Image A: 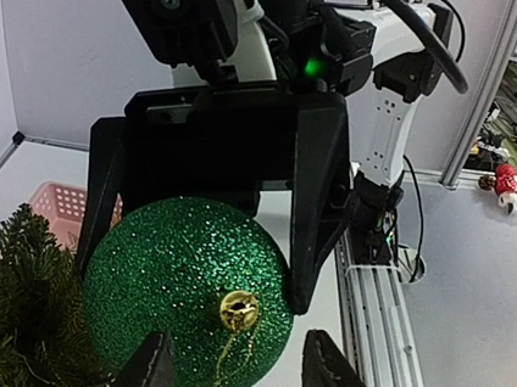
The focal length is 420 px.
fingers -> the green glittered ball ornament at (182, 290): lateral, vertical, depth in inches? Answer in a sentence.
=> Move 0.6 inches to the left, 0.1 inches up and 0.7 inches forward.
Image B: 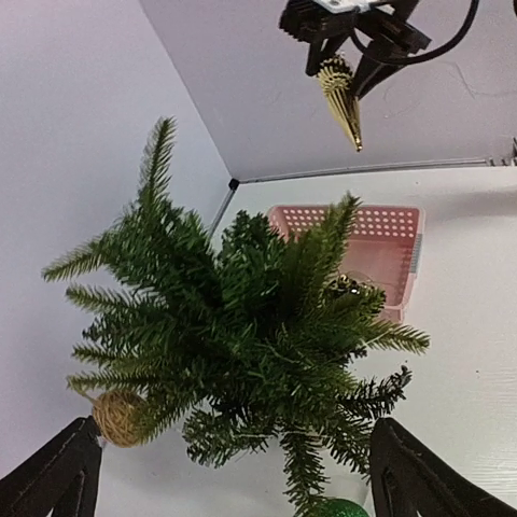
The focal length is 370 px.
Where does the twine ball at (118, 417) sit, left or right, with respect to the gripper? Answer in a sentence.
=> Pretty sure it's left.
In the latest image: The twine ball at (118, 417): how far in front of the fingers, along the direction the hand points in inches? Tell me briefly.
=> Approximately 4.9 inches.
